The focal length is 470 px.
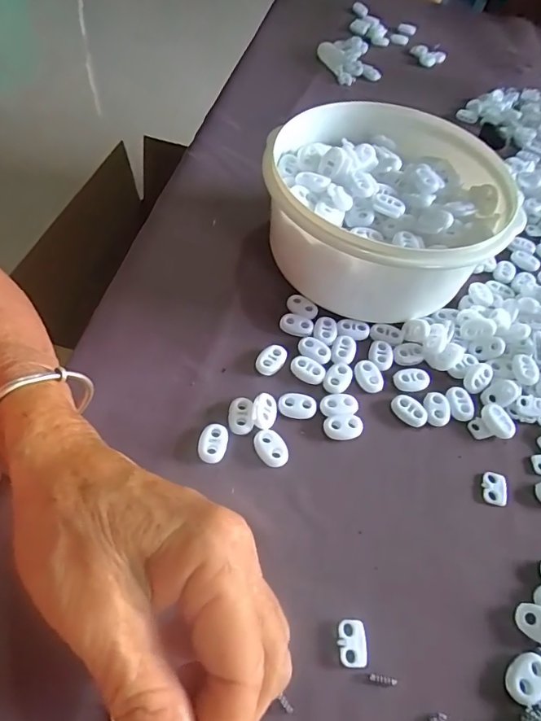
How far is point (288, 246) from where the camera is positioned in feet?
0.98

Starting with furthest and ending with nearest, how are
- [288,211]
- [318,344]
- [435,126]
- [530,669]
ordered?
[435,126], [318,344], [288,211], [530,669]

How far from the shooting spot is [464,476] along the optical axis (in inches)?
10.49

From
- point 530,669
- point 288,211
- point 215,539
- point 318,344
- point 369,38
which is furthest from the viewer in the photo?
point 369,38

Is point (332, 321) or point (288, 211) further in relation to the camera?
point (332, 321)

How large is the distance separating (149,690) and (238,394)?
162 millimetres

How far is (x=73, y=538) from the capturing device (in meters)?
0.15

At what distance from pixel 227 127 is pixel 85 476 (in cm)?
38.3

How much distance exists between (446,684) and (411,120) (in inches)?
13.62

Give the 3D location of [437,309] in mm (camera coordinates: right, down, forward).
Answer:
(115, -35, 323)

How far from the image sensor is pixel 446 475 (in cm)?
26.5

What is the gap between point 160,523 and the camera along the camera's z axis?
14.9 centimetres

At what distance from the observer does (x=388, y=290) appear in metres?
0.28

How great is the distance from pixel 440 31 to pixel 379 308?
0.57 m

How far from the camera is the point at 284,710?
19.8cm

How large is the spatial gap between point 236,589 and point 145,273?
0.24m

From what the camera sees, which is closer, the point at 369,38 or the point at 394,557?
the point at 394,557

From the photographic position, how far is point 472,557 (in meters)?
0.24

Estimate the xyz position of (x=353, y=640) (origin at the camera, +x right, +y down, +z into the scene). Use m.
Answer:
(0.037, 0.127, 0.212)

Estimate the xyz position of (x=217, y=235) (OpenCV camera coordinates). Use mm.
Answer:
(-41, -96, 360)

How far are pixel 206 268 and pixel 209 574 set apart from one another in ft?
0.78

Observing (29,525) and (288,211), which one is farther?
(288,211)

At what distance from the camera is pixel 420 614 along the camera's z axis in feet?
0.74
